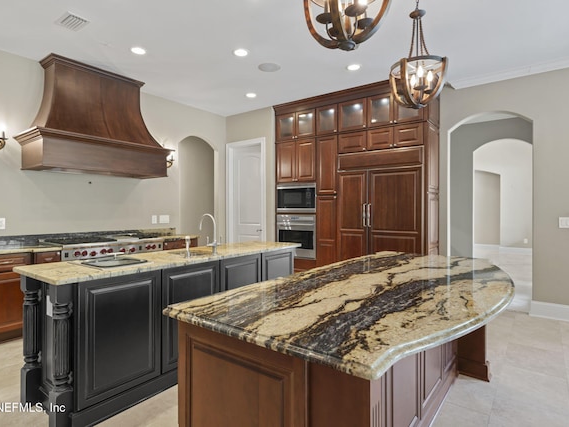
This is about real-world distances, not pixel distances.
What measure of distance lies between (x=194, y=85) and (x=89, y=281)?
3.48 meters

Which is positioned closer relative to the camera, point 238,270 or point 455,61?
point 238,270

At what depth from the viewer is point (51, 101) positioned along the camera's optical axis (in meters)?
3.74

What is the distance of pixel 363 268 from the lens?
234 centimetres

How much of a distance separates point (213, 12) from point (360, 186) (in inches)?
115

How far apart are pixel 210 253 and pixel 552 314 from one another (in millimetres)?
3982

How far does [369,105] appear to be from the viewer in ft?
16.1

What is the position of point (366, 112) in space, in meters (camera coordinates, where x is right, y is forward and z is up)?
(1.15, 4.92, 1.42)

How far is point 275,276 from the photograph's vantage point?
3635mm

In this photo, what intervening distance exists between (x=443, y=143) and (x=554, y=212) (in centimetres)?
150

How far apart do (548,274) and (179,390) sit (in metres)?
4.43

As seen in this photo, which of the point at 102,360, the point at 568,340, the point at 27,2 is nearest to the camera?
the point at 102,360

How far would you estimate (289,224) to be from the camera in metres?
5.68

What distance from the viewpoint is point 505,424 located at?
2.11 m

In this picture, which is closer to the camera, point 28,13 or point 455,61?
point 28,13

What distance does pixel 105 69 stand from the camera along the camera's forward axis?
4155 millimetres

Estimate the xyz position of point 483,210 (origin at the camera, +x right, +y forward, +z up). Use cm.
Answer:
(655, 1162, 10)

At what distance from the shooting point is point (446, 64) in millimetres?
2375

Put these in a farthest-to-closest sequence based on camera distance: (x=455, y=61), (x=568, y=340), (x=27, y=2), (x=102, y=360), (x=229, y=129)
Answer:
(x=229, y=129)
(x=455, y=61)
(x=568, y=340)
(x=27, y=2)
(x=102, y=360)

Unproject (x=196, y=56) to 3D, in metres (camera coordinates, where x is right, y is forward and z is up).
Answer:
(-0.99, 3.88, 1.77)

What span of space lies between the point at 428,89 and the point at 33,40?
3.78 metres

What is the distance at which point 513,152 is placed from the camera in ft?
30.3

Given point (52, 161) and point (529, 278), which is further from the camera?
point (529, 278)
